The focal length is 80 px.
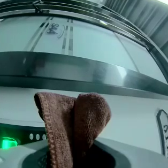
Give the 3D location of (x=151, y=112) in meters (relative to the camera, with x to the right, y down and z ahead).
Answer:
(0.244, 0.094, 0.237)

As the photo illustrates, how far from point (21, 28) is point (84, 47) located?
17.26 inches

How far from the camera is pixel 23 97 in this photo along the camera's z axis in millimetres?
136

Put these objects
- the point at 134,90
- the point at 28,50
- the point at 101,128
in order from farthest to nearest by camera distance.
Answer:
the point at 28,50, the point at 134,90, the point at 101,128

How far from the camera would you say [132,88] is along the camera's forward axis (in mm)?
205

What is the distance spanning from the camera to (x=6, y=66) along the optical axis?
12.5 cm

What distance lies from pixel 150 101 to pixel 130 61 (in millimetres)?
332

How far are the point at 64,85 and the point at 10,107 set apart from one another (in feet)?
0.386

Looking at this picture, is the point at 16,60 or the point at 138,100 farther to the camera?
the point at 138,100

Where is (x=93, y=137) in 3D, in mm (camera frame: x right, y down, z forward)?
(10, 49, 65)

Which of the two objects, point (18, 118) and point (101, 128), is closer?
point (101, 128)

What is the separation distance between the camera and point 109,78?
19.3cm

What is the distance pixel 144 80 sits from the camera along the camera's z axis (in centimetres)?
25.6

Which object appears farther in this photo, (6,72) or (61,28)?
(61,28)

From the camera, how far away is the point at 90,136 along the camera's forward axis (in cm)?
6.3

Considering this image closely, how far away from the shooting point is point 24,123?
3.52 inches

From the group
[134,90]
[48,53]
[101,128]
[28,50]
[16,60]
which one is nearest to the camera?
[101,128]

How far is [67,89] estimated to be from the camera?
0.171 metres

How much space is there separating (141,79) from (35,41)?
1.561ft

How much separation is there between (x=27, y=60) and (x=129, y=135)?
0.297 m

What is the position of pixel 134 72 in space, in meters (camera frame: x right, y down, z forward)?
(0.172, -0.040, 0.255)

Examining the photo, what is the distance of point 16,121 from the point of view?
3.46 inches

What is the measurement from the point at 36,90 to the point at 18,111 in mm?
55
